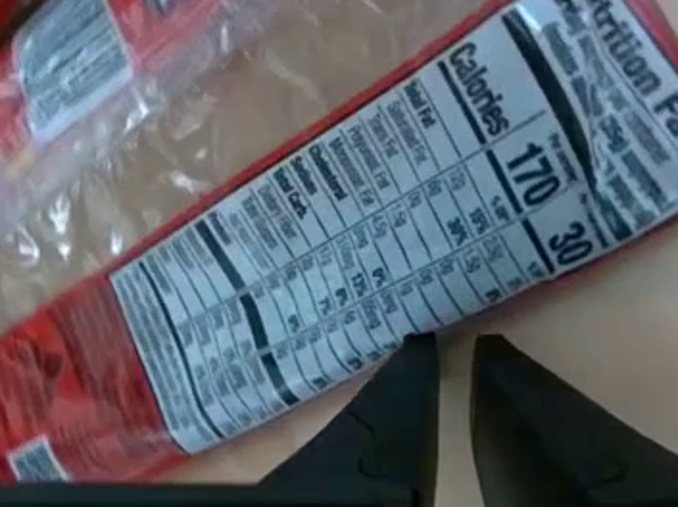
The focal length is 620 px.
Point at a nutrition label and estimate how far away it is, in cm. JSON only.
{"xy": [544, 143], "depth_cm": 9.0}
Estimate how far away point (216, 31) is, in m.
0.108
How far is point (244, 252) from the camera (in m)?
0.106
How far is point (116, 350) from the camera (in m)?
0.117
